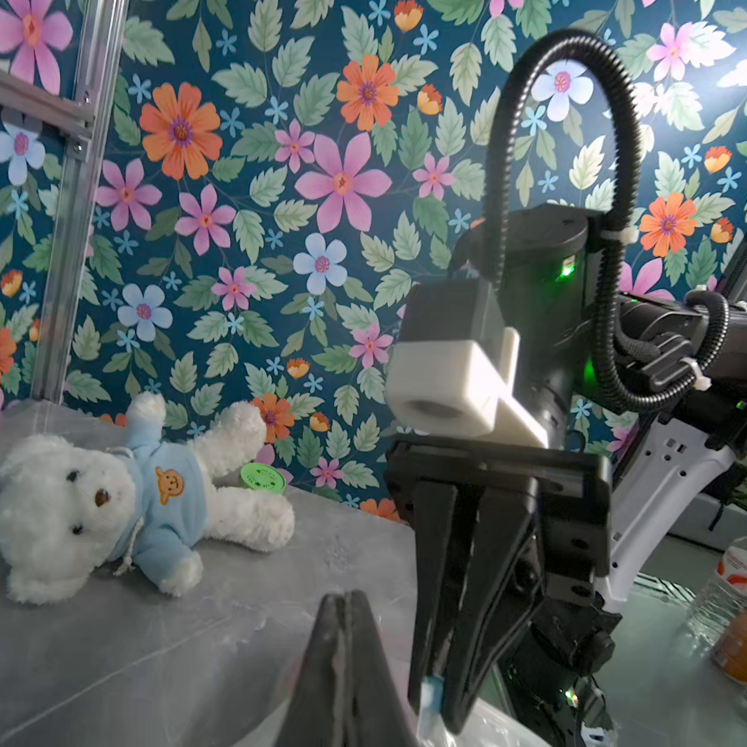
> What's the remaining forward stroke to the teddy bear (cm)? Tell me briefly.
About 25.2 centimeters, forward only.
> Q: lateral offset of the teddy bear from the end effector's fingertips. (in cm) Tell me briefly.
21.9 centimeters to the left, roughly.
